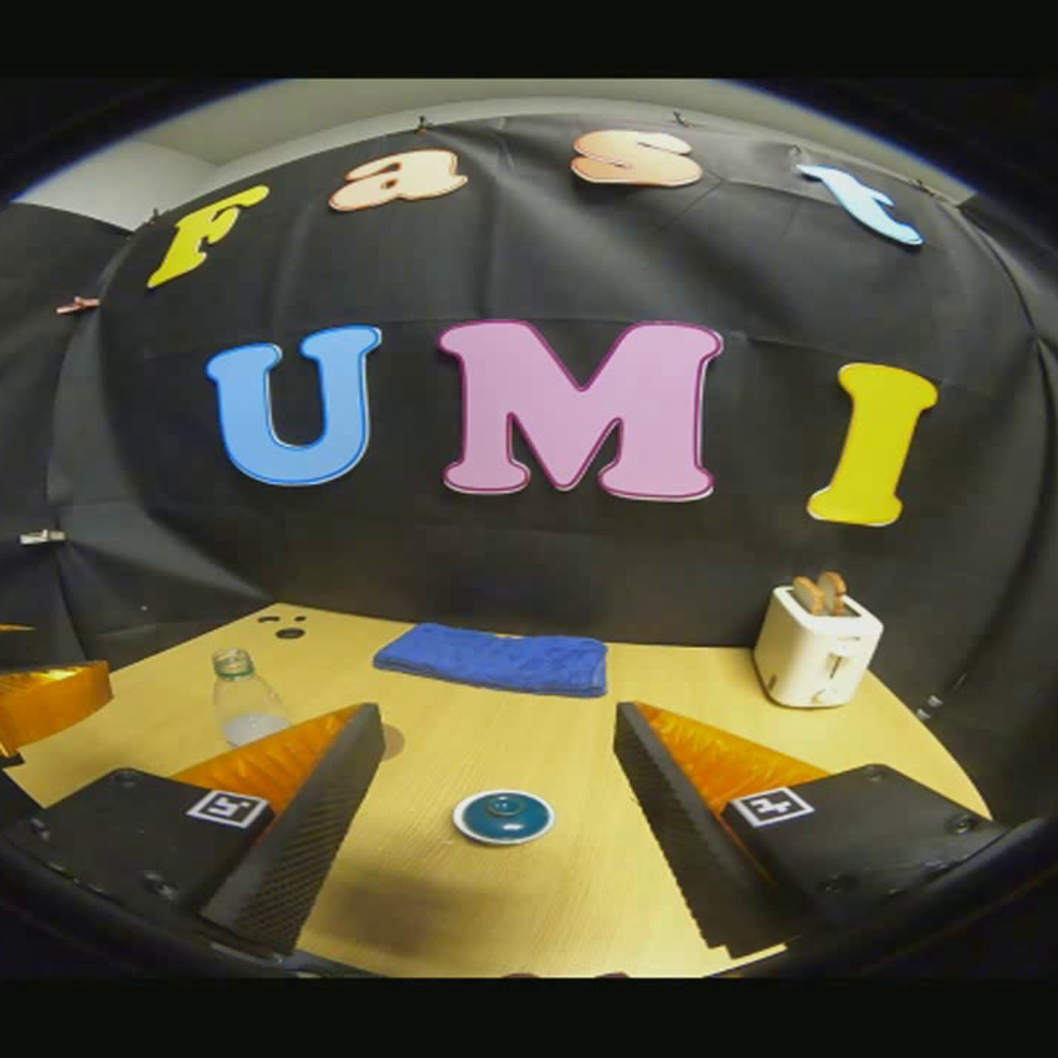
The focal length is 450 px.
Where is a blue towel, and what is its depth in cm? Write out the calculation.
Pixel: (538, 663)
Edge pixels: (383, 649), (604, 670)
Size in the image = √((604 - 383)² + (670 - 649)²) = 222 px
Physical size ≈ 34.0 cm
Distance = focal length × physical size / size in the image = 450 × 34.0 / 222 = 68.9 cm
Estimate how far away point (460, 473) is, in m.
0.597
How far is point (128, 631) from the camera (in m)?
0.652
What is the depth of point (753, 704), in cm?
54.3
